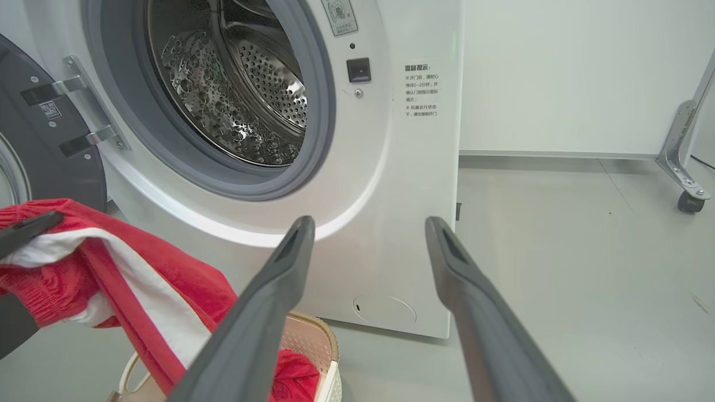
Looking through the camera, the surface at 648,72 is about 62.9 centimetres away.
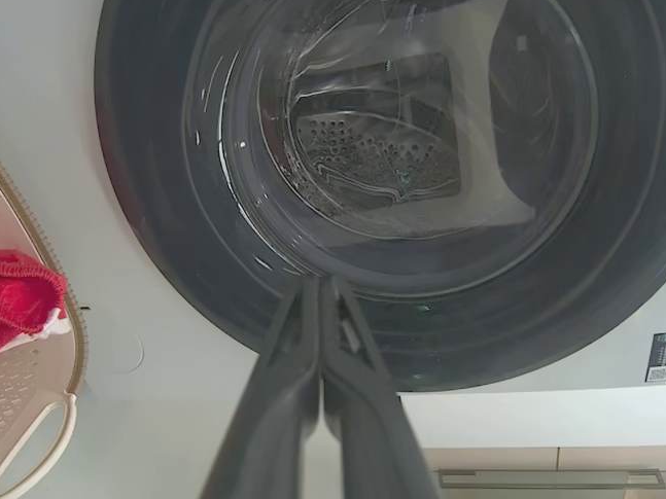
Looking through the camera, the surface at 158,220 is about 40.9 centimetres away.
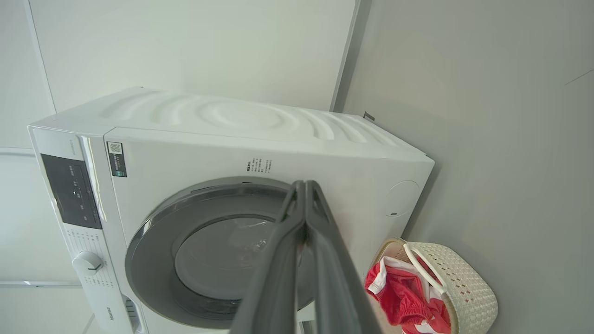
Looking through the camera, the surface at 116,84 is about 75.9 centimetres away.
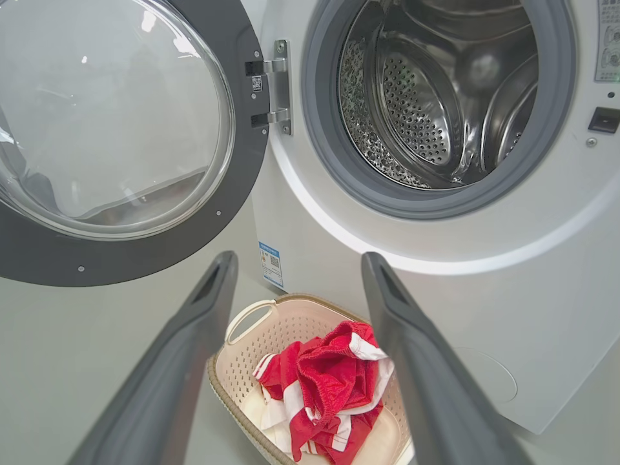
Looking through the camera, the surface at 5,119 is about 26.3 centimetres away.
